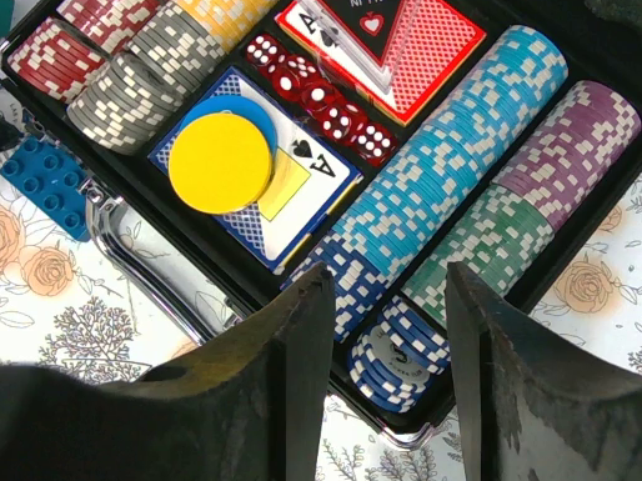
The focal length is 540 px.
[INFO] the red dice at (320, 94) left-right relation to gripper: Left
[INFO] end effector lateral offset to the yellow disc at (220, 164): Left 0.083 m
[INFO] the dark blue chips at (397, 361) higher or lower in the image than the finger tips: Lower
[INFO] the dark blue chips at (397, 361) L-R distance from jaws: Right 0.003 m
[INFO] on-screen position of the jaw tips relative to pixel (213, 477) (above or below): Above
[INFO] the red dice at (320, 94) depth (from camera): 0.276 m
